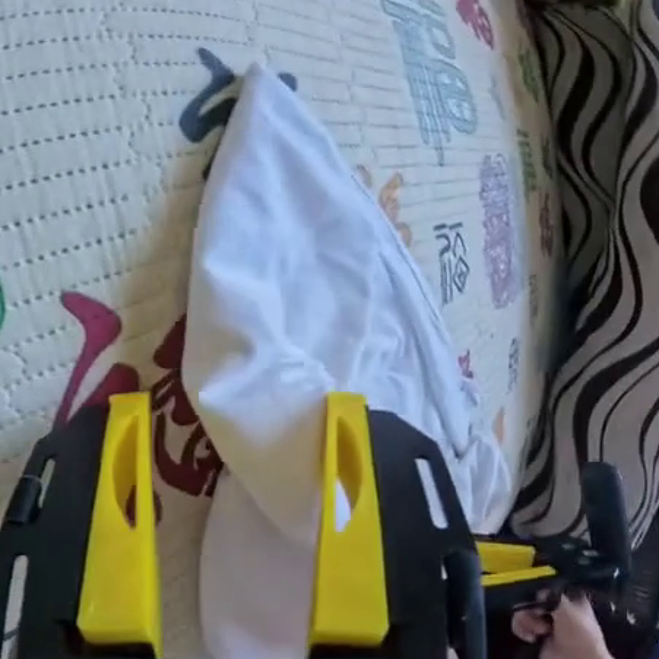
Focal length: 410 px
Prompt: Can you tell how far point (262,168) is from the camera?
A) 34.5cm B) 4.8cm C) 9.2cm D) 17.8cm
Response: D)

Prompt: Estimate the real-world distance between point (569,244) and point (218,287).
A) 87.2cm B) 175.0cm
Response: A)

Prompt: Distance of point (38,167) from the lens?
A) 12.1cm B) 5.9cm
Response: A)

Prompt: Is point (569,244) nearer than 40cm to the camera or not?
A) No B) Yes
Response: A)

